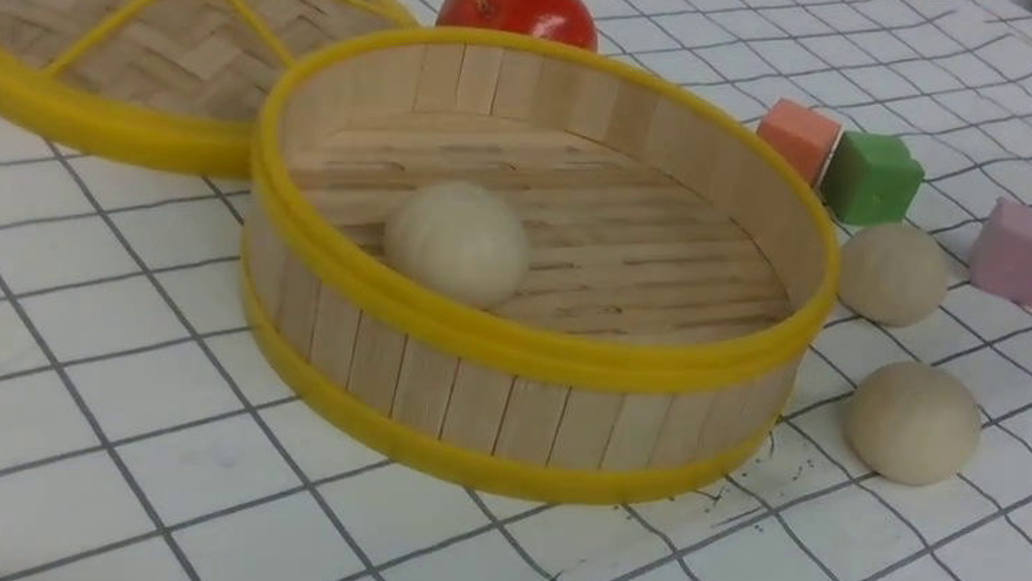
Judging by the image, how wide do you think the green block at (870, 183) is? [millimetres] Around 47 millimeters
Compute the norm of the vector from the pink cube at (1023, 241) to the green block at (870, 183). [millimetres] Around 80 millimeters
